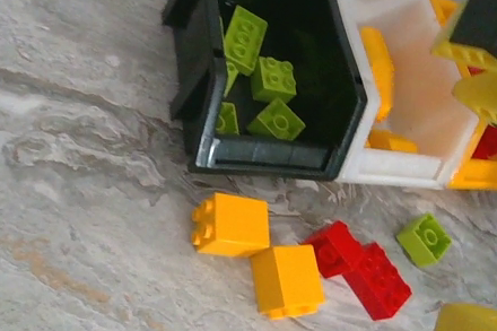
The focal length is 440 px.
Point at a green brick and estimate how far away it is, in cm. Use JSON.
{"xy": [423, 240], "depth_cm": 36.2}
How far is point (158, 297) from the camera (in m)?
0.273
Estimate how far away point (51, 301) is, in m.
0.248
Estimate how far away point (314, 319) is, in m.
0.311
